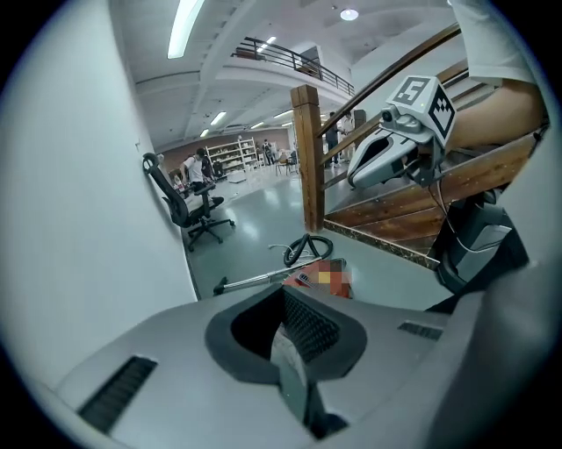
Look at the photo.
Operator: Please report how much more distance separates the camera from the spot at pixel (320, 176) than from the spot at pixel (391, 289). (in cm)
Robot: 38.9 centimeters.
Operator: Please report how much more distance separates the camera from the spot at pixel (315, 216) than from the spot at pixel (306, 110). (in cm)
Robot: 44.7 centimeters.
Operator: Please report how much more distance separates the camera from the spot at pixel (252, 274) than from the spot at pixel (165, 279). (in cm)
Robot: 51.2 centimeters.
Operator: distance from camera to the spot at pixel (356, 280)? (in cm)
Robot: 81.8 centimeters.
